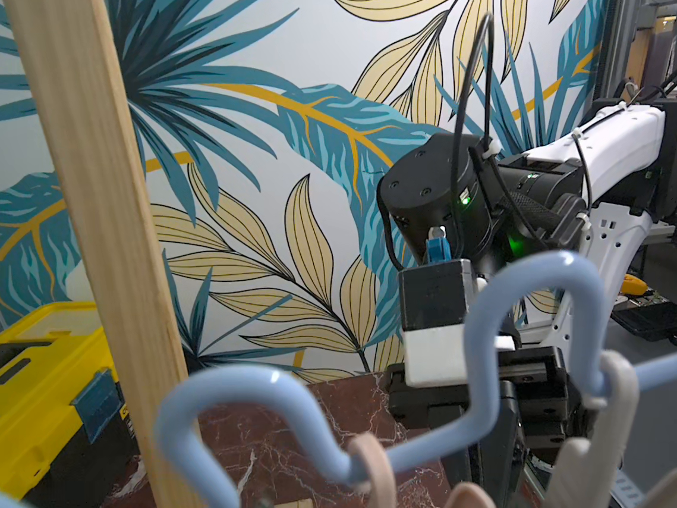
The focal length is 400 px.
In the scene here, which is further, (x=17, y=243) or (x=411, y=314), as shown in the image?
(x=17, y=243)

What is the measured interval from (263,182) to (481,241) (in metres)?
0.457

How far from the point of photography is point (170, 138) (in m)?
0.620

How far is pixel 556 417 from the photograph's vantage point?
8.43 inches

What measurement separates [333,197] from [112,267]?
0.413 meters

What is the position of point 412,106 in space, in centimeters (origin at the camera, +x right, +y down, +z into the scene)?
(12.2, -21.9, 64.7)

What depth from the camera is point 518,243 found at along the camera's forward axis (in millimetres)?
283

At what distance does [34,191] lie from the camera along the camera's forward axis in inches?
24.59

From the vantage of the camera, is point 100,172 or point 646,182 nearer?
point 100,172

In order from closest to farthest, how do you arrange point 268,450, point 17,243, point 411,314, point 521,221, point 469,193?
point 411,314
point 469,193
point 521,221
point 268,450
point 17,243

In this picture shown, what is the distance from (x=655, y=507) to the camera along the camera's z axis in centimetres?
7.3

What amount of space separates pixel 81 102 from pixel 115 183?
0.047m

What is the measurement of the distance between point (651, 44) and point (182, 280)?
87.6 centimetres

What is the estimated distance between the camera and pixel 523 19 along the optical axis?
0.629 metres

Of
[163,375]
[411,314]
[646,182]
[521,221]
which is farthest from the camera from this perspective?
[646,182]

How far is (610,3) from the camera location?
2.096ft

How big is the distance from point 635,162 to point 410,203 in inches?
11.92

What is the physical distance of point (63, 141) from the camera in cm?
27.9

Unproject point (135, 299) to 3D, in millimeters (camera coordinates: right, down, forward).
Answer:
(-147, 33, 315)

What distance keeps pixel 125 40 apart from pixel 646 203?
671 mm

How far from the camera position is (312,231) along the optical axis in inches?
27.15

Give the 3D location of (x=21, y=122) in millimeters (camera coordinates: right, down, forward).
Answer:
(-411, -159, 597)

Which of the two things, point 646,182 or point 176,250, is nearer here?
point 646,182
